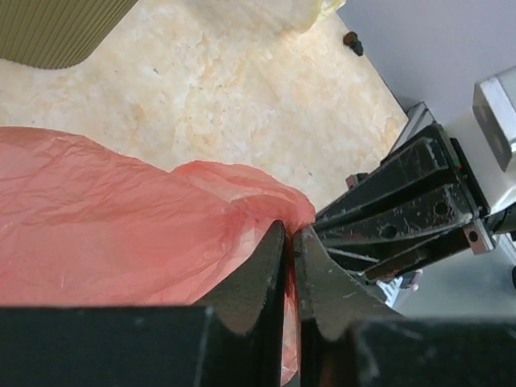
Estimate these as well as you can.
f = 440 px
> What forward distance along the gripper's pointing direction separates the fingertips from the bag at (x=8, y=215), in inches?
The bag at (x=8, y=215): 3.9 in.
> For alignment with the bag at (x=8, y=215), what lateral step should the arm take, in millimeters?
Maybe 204 mm to the left.
